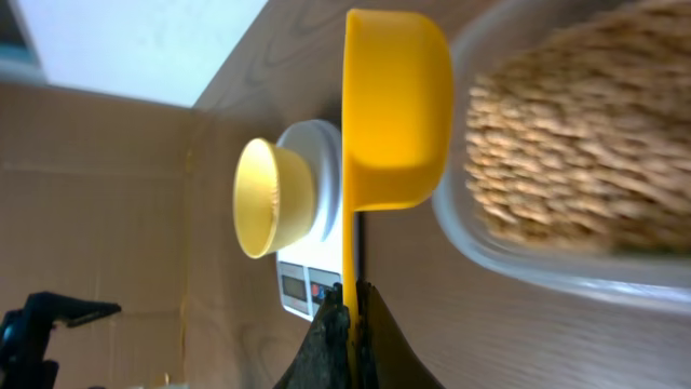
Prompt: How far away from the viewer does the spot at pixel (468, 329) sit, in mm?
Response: approximately 239 millimeters

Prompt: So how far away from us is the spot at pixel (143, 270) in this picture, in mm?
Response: approximately 990 millimeters

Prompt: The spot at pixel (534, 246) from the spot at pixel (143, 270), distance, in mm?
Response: approximately 1083 millimeters

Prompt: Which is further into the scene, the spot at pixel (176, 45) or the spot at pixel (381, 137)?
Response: the spot at pixel (176, 45)

